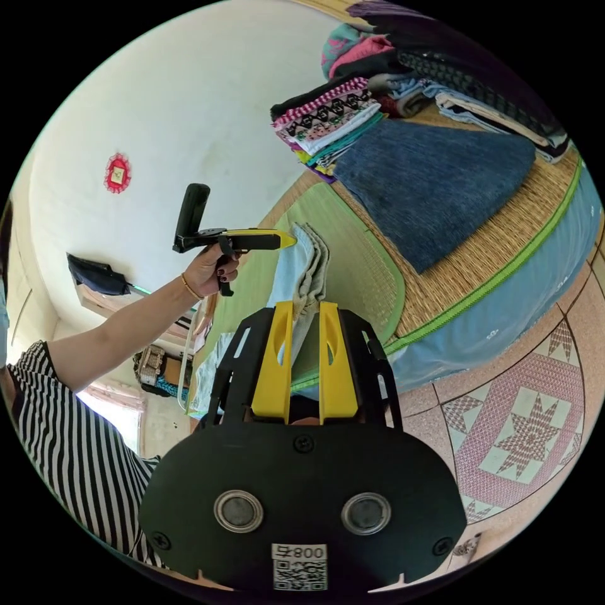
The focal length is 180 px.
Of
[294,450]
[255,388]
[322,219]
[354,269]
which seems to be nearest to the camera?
[294,450]

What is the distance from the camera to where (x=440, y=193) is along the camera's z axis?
0.21 m

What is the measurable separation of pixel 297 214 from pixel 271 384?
0.78 metres

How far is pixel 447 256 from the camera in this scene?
22.4 cm

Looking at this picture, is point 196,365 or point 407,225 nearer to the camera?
point 407,225

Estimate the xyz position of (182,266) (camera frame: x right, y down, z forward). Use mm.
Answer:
(-967, -342, 1184)

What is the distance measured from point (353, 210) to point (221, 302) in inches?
41.43

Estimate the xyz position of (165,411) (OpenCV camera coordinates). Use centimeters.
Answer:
(-279.6, 206.0, 253.5)

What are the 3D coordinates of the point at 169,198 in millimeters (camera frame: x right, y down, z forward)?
(-816, -671, 758)

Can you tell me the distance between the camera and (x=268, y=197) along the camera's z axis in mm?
963

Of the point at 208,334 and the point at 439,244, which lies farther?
the point at 208,334

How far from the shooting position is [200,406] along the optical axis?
0.77m

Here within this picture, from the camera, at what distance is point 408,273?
27.5cm

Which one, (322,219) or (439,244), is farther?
(322,219)

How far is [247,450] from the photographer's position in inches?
1.64

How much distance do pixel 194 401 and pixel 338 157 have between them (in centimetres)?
140.7

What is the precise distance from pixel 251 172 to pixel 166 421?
4.22m

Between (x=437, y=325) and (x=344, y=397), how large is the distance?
9.38 inches

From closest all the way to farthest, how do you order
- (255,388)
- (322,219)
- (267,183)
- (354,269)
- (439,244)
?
1. (255,388)
2. (439,244)
3. (354,269)
4. (322,219)
5. (267,183)

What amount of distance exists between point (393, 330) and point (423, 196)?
252 millimetres

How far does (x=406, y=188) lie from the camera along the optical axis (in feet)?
0.88

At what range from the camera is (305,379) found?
1.220ft

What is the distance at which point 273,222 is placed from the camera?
2.914ft
